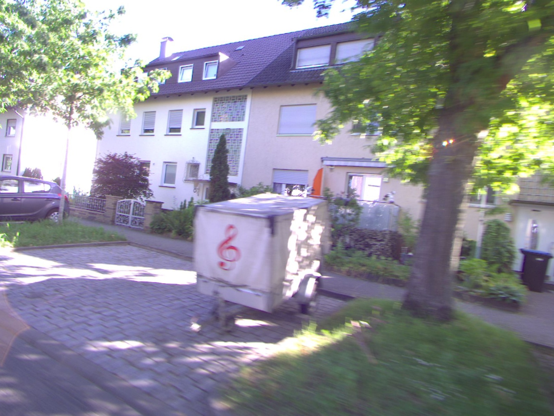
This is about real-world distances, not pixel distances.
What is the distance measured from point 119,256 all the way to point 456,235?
6.93 m

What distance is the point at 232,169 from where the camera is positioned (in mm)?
16728

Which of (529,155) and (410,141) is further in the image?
(529,155)

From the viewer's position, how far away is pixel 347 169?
13812 mm

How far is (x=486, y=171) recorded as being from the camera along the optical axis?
567cm

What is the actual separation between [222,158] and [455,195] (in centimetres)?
1102

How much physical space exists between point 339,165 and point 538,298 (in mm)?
7558

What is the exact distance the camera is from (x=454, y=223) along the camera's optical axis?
14.7 feet

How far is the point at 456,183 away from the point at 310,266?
227cm

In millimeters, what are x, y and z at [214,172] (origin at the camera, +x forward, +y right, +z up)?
(14210, -2609, 1425)

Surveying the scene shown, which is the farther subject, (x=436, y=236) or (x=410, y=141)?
(x=410, y=141)

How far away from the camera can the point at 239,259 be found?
4.15 meters

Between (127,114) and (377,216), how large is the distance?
8.36m

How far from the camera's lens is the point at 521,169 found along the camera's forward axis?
18.6ft

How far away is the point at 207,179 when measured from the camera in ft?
56.7

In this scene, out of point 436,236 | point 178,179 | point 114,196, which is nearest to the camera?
point 436,236

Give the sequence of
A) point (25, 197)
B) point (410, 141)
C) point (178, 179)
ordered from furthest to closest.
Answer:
point (178, 179)
point (25, 197)
point (410, 141)

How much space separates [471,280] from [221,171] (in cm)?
997

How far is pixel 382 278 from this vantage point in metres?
7.95

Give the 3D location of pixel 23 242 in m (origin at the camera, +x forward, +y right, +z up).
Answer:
(7.26, -5.52, -0.73)

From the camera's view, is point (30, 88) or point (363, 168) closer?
point (30, 88)

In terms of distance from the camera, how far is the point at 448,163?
4.48 metres

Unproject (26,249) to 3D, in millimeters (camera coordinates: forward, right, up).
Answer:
(7122, -5368, -850)
